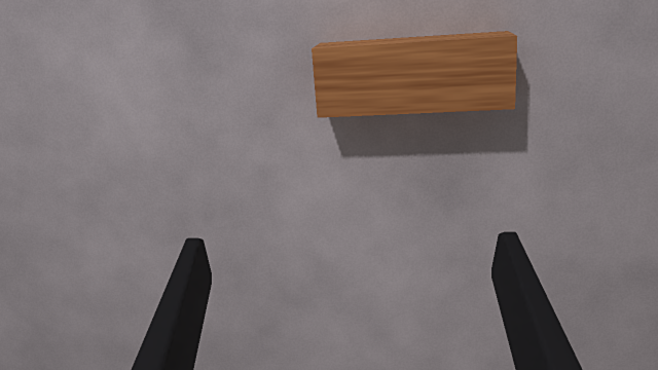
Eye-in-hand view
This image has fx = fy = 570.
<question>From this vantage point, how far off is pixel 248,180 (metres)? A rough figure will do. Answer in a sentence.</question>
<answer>The distance between the lens and pixel 248,180 is 0.28 metres.</answer>
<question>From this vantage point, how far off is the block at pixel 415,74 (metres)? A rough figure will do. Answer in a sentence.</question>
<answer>The distance between the lens and the block at pixel 415,74 is 0.23 metres.</answer>
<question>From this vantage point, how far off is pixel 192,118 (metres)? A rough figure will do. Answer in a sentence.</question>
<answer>The distance between the lens and pixel 192,118 is 0.27 metres.</answer>
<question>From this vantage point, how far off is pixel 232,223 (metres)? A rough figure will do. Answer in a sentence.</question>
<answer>The distance between the lens and pixel 232,223 is 0.29 metres.</answer>
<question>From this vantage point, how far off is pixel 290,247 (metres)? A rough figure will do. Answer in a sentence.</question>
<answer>The distance between the lens and pixel 290,247 is 0.29 metres.</answer>
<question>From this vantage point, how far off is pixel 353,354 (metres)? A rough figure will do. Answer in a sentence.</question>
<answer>The distance between the lens and pixel 353,354 is 0.30 metres.</answer>
